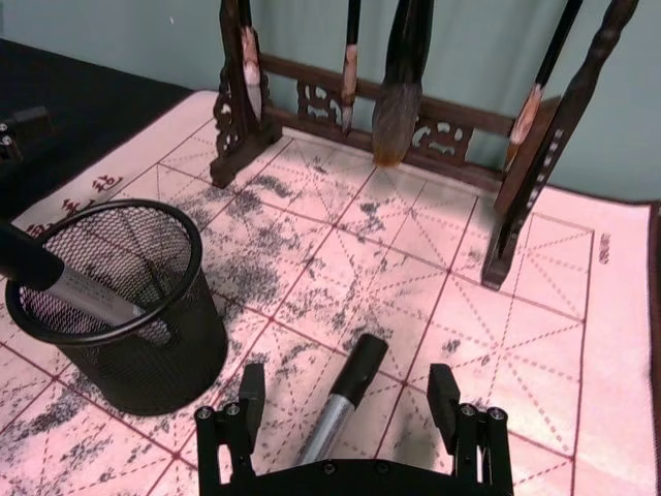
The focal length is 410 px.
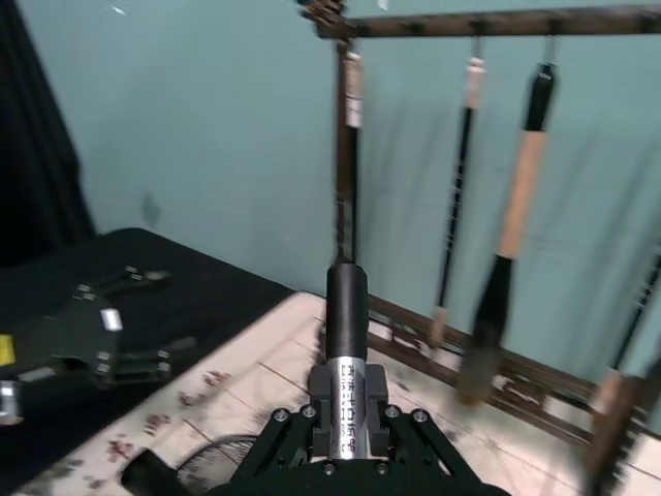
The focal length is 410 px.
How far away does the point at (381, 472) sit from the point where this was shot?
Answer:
about 11.0 cm
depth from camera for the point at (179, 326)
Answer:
about 48.8 cm
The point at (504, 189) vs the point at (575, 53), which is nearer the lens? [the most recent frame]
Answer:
the point at (575, 53)
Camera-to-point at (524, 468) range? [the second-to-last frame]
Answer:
about 22.1 cm
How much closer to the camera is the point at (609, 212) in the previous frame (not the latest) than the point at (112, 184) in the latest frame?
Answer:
37.1 cm
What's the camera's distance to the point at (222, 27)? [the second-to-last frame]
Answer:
about 31.2 cm
